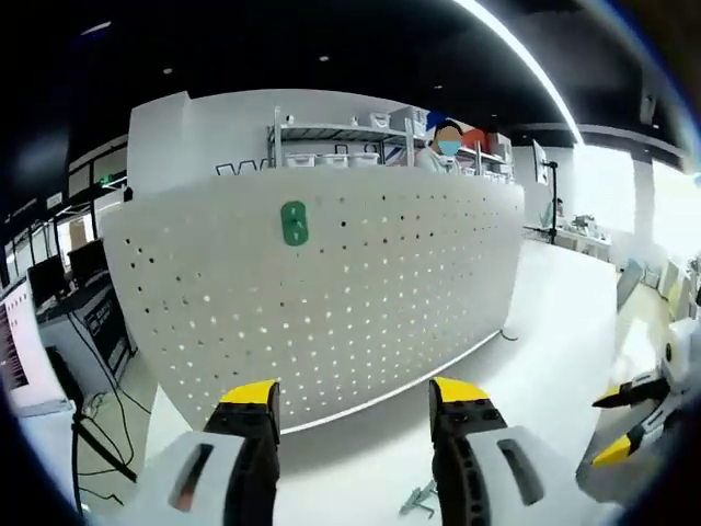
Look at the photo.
Prompt: distance from camera to the white perforated mounting plate at (363, 296) (inches)?
Response: 11.0

Prompt: distance from camera to the green hook at (294, 223) (inches)?
Response: 8.6

Prompt: distance from camera to the point at (487, 152) (inches)?
Response: 138.8

Prompt: distance from camera to the point at (518, 134) (inches)?
Response: 128.1

Prompt: distance from camera to the point at (245, 181) (inches)?
Response: 7.4

